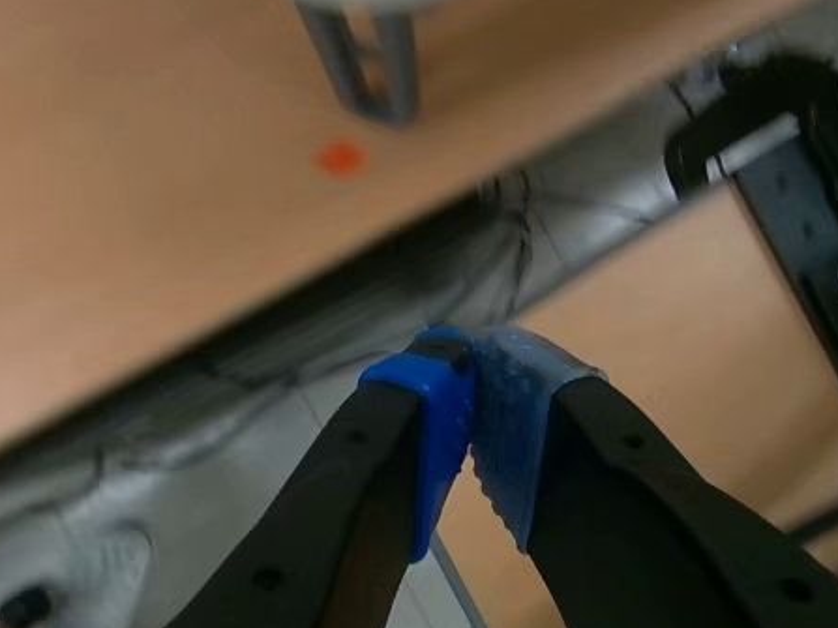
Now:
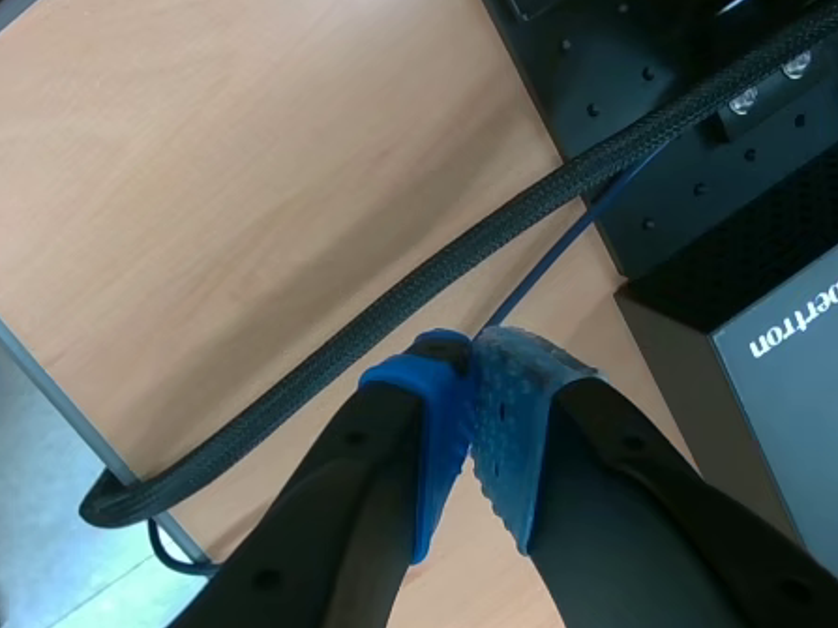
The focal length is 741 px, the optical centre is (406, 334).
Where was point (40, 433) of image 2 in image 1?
hidden
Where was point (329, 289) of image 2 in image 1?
hidden
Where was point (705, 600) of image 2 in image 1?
on the gripper
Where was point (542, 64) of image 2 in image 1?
out of view
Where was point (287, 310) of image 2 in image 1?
hidden
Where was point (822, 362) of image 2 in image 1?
out of view
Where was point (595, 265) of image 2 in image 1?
out of view
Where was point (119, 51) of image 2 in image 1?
hidden
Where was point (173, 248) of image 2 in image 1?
hidden
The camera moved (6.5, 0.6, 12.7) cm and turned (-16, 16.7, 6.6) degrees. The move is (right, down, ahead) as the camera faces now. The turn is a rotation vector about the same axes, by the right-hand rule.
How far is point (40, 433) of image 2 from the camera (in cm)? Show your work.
Match in image 1: hidden, so can't triangulate
Estimated depth ~ 104.7 cm
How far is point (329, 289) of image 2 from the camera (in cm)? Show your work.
Match in image 1: hidden, so can't triangulate
Estimated depth ~ 32.3 cm
